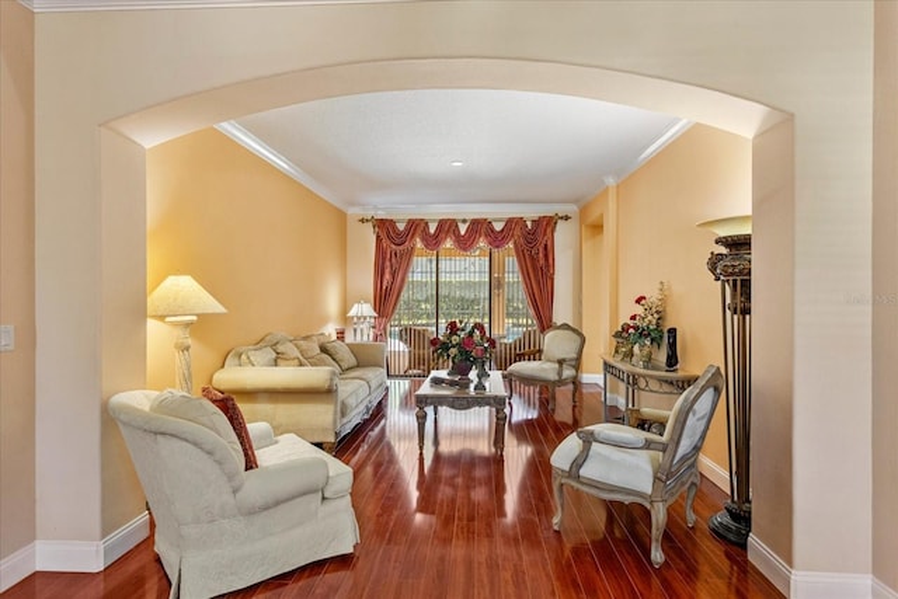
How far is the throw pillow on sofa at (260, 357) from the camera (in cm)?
412.9
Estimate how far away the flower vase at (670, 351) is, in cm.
388.1
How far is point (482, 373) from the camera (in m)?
4.352
